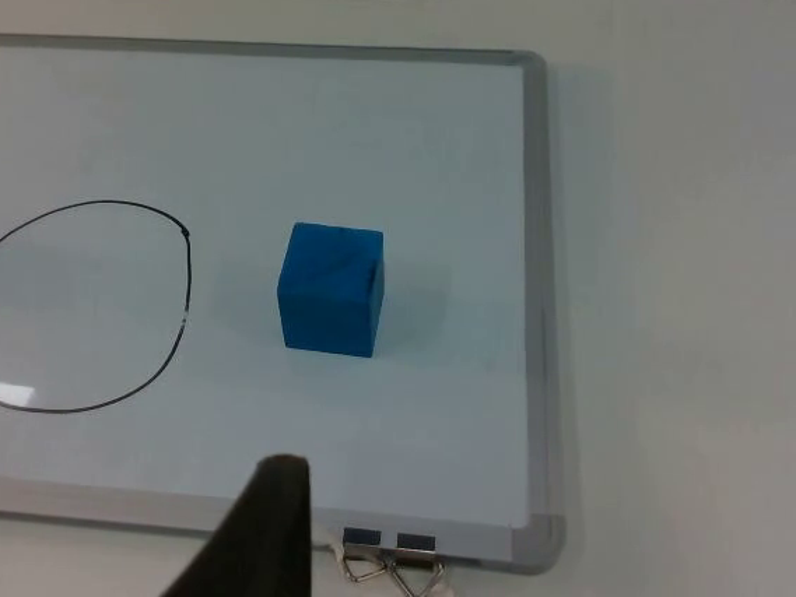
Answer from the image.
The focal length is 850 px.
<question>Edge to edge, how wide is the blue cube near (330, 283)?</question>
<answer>56 mm.</answer>
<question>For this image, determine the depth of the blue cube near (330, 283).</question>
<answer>432 mm.</answer>
